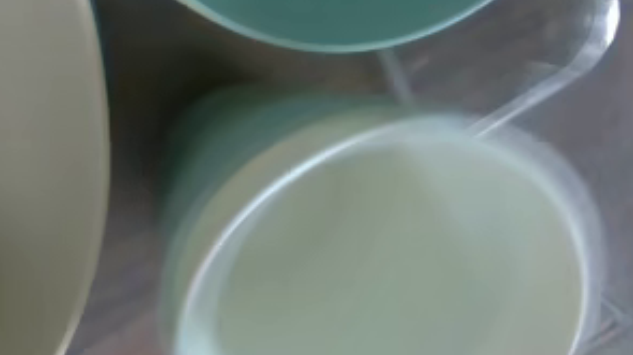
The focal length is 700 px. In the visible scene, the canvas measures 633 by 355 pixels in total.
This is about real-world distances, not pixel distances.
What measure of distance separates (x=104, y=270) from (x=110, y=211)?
2.0 cm

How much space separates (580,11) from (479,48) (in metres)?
0.036

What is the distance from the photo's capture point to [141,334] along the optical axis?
22.9 centimetres

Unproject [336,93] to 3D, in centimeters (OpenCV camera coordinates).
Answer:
(0.5, -2.6, 22.8)

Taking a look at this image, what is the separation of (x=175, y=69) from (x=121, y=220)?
0.050m

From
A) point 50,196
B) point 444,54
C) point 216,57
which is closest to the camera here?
point 50,196

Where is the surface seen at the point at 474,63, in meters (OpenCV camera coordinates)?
(0.049, -0.036, 0.243)

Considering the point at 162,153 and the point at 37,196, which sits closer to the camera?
the point at 37,196

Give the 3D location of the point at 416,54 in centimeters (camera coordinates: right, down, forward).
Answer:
(3.0, -3.8, 23.5)

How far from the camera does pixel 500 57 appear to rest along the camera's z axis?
0.807ft

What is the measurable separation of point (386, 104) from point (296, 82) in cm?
3.2

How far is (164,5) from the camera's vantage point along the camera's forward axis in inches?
7.97

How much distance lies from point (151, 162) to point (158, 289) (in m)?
0.044

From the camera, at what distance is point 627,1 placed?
0.257 m

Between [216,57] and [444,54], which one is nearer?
[216,57]

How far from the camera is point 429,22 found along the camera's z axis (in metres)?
0.156

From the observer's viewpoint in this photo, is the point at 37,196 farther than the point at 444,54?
No

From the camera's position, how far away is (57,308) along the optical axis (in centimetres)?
14.6

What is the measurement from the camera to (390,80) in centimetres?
23.4

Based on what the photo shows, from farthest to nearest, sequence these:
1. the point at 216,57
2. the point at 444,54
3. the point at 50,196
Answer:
the point at 444,54
the point at 216,57
the point at 50,196

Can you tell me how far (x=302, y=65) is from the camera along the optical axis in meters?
0.222

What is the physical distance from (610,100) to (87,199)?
0.637ft

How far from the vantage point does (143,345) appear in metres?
0.230
